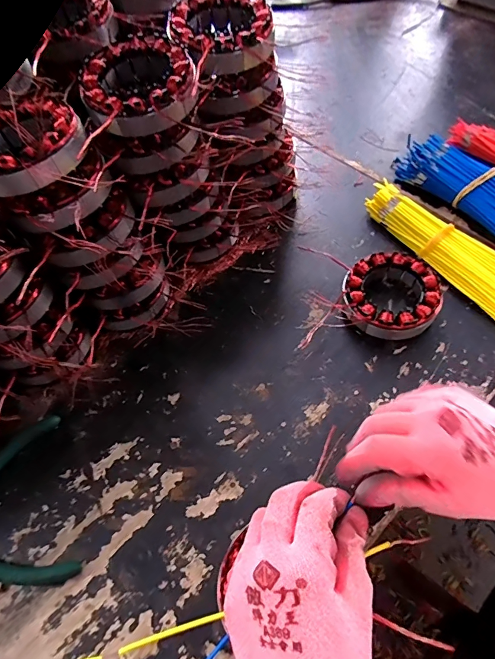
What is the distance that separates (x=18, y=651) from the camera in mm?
272

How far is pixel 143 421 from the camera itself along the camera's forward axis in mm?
354

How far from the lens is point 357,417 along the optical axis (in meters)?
0.336

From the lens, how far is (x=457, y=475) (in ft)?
0.749

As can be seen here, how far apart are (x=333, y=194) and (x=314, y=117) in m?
0.151

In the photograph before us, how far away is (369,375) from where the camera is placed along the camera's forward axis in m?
0.358

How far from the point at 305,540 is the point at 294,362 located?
178 mm

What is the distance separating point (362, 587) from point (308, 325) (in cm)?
22.3

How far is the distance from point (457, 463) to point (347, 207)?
328 millimetres

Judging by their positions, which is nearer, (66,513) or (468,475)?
(468,475)

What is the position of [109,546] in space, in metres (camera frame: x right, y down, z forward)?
(-0.106, 0.166, 0.303)

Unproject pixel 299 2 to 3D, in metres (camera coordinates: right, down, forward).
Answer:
(0.101, -0.628, 0.759)

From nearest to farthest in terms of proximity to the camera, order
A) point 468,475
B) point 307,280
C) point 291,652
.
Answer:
point 291,652
point 468,475
point 307,280

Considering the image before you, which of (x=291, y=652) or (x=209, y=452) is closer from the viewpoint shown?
(x=291, y=652)

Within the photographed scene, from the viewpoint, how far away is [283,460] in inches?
12.74

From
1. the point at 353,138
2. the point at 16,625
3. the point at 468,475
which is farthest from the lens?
the point at 353,138

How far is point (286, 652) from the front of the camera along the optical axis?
19.5 cm

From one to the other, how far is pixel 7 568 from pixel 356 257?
0.414 meters

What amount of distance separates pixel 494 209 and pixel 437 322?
144 mm

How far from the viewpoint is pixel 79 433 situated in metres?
0.354

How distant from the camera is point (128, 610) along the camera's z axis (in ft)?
0.914

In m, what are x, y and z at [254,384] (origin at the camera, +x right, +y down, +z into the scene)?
(0.007, 0.050, 0.363)

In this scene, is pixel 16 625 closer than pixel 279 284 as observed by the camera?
Yes
